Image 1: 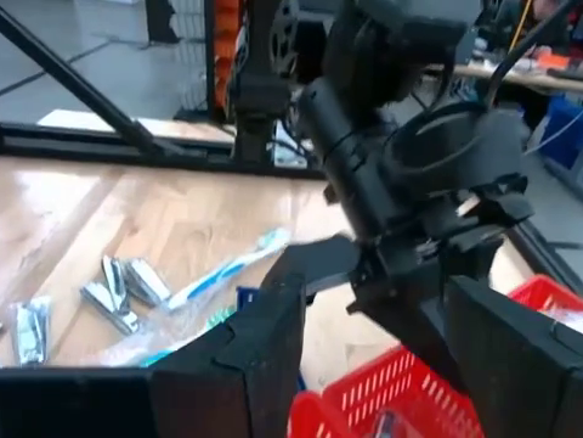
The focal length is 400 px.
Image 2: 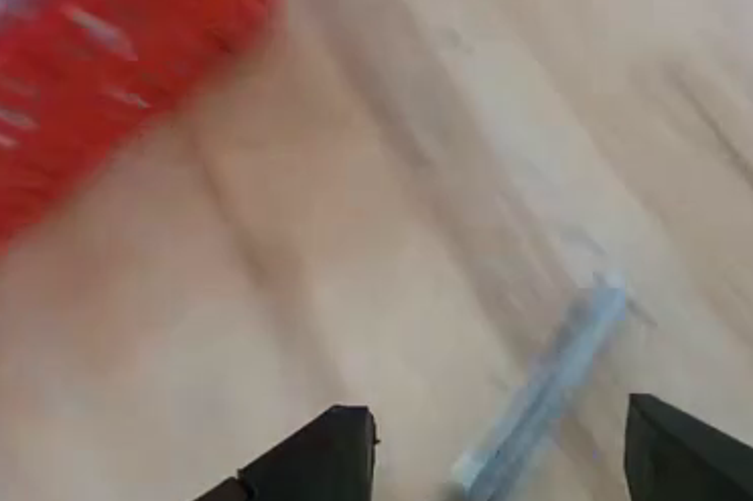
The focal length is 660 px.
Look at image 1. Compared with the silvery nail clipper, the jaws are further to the right in the image.
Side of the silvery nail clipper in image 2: right.
